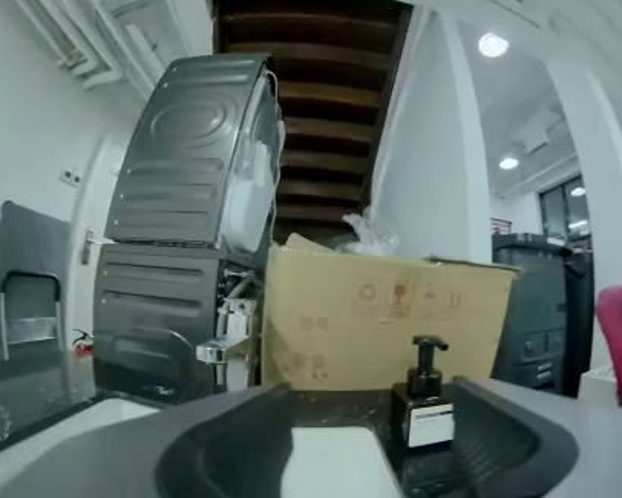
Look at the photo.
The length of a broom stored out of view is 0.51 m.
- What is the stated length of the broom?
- 0.51 m
- the depth at the dispenser at column 428, row 403? (Unit: centimetres) Answer in a sentence.
- The z-distance from the camera to the dispenser at column 428, row 403 is 20.4cm.
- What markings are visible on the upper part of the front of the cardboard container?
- It bears a row of printed packaging symbols, including a recycling symbol.
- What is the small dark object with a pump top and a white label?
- A pump bottle
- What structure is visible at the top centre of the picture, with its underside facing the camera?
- A wooden staircase
- How far away from the viewer does the surface at column 310, row 373 sit? (Unit: centimetres) Answer in a sentence.
- The surface at column 310, row 373 has a depth from the camera of 40.7cm.
- please estimate depth for the big brown cardboard box at column 385, row 324
(Unit: centimetres) Answer in a sentence.
- The estimated depth of the big brown cardboard box at column 385, row 324 from the camera is 39.6cm.
